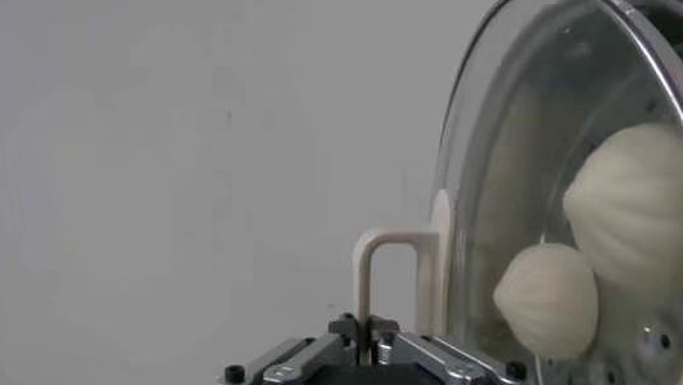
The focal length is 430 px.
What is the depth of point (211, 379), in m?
0.538
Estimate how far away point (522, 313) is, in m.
0.276
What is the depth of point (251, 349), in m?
0.535
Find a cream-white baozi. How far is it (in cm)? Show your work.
Position in the image: (546, 290)
Opposite edges: (521, 251), (582, 350)
Size in the image = √((582 - 521)² + (350 - 251)²) = 116 px
True size ≈ 7.2 cm
Depth = focal length · true size / size in the image = 430 · 7.2 / 116 = 26.7 cm
